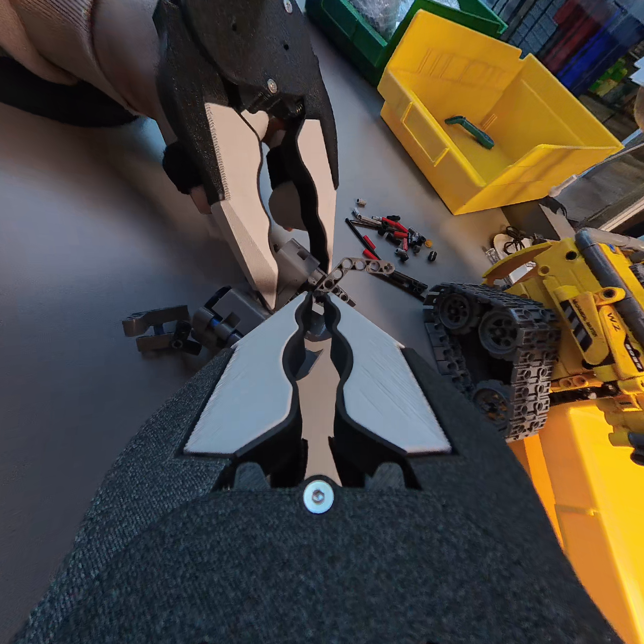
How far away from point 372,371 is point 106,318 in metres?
0.16

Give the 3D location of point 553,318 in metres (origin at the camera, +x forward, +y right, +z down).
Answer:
(0.176, 0.151, -0.002)

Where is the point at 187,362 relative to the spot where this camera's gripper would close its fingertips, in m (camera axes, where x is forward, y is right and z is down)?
(0.009, -0.081, 0.039)

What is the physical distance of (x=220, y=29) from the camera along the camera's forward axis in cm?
11.7

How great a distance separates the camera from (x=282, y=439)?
6.9 cm

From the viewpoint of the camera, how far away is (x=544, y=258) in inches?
7.20

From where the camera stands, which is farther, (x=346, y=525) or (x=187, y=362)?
(x=187, y=362)

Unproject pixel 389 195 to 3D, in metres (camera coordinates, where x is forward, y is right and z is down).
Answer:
(0.311, 0.078, -0.145)

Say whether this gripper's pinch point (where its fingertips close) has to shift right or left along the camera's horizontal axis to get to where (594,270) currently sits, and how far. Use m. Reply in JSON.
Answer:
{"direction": "right", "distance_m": 0.161}

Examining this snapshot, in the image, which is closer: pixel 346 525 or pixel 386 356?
pixel 346 525

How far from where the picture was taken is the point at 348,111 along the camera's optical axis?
0.36 metres

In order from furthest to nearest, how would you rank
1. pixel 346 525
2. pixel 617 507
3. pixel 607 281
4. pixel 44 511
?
pixel 617 507, pixel 607 281, pixel 44 511, pixel 346 525

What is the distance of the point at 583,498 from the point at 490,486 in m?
0.18

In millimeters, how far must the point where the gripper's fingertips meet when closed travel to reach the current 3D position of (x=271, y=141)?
110

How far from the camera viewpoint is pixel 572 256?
0.562 feet

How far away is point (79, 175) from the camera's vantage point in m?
0.19

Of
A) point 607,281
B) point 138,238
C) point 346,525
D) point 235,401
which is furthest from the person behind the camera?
point 138,238

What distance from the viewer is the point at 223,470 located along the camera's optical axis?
59 millimetres

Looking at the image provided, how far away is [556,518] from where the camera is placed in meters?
0.20

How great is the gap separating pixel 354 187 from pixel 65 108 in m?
0.24

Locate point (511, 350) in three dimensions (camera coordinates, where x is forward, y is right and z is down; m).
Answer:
(0.183, 0.128, 0.019)

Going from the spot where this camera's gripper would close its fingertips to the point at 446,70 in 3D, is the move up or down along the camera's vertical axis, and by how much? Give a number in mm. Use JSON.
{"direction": "up", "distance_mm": 335}

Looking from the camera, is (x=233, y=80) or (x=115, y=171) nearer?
(x=233, y=80)

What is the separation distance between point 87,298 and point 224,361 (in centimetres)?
12.7

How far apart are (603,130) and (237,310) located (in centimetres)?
58.0

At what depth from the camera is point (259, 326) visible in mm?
106

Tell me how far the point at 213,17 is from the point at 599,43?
5310 millimetres
